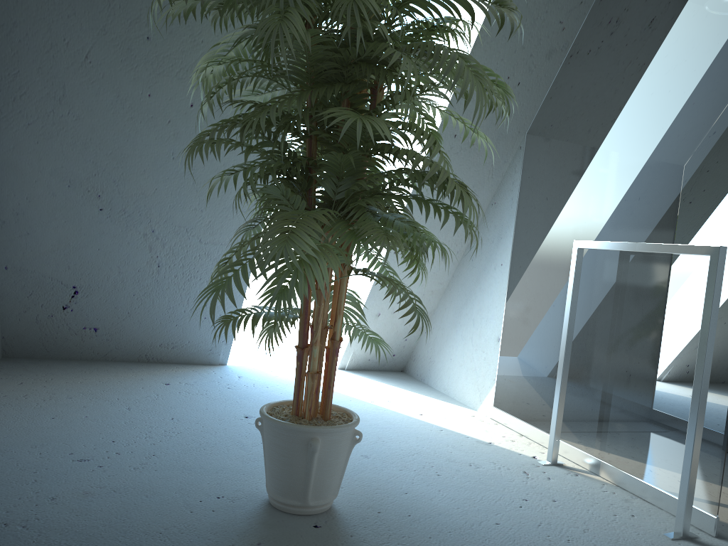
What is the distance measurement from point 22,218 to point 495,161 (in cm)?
214

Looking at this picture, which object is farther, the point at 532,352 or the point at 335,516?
the point at 532,352

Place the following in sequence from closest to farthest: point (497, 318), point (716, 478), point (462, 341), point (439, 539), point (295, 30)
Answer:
point (295, 30) < point (439, 539) < point (716, 478) < point (497, 318) < point (462, 341)

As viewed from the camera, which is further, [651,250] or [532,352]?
[532,352]

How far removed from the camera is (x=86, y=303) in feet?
10.0

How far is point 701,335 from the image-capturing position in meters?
1.84

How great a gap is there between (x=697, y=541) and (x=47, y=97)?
105 inches

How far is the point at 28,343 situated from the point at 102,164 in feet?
3.70

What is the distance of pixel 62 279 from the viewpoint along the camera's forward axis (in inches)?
115

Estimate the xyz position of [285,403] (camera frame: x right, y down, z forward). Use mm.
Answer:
(-235, 390, 1884)

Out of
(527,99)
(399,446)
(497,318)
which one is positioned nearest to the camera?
(399,446)

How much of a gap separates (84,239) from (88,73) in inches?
30.9

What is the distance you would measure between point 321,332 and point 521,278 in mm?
1422

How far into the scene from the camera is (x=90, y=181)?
2.64 metres

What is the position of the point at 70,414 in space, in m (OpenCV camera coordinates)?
(-1.10, 0.53, 2.37)

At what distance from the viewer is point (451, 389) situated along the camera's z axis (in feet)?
11.1

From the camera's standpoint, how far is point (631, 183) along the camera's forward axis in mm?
2319

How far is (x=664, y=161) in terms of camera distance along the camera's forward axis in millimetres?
2187

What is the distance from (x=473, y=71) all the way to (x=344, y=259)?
51cm

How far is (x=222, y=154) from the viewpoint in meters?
2.69

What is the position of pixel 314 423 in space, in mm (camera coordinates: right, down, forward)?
(-135, 410, 1720)

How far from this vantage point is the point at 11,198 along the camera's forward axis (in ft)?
8.56

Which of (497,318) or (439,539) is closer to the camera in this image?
(439,539)
